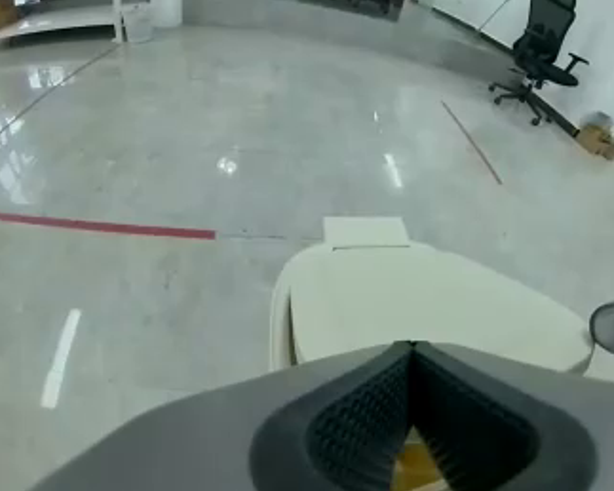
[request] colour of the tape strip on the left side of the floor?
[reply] It's red.
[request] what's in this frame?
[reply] A gripper's view of a closed toilet-like fixture with a pale lid on a shiny floor, with tape lines on the floor and a desk chair by the wall in the background.
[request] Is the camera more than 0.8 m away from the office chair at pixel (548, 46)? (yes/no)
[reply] yes
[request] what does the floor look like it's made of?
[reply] It looks like polished or coated concrete.
